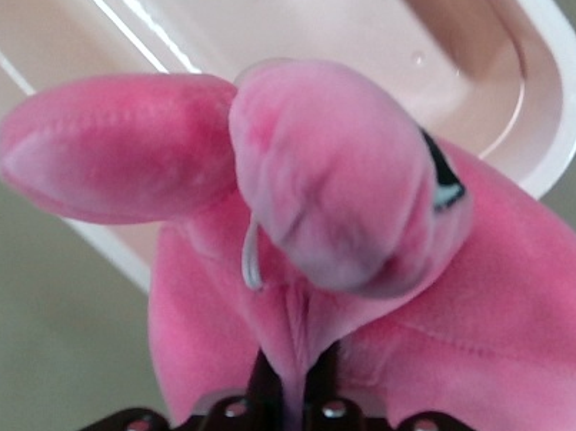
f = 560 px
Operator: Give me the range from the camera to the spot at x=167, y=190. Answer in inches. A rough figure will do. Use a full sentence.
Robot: The spot at x=167, y=190 lies at roughly 6in from the camera.
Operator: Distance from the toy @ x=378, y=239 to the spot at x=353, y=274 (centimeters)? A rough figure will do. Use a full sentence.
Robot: A straight line from the spot at x=353, y=274 to the toy @ x=378, y=239 would be 1cm long.
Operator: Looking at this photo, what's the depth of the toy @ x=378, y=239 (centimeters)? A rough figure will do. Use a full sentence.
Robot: In camera coordinates, the toy @ x=378, y=239 has a depth of 13cm.
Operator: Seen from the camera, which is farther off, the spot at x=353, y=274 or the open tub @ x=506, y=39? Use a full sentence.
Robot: Out of the spot at x=353, y=274 and the open tub @ x=506, y=39, the one further from the camera is the open tub @ x=506, y=39.
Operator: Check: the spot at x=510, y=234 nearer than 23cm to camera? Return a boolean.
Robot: true
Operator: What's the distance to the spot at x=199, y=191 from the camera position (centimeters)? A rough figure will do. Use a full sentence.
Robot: From the viewpoint of this photo, the spot at x=199, y=191 is 15cm away.
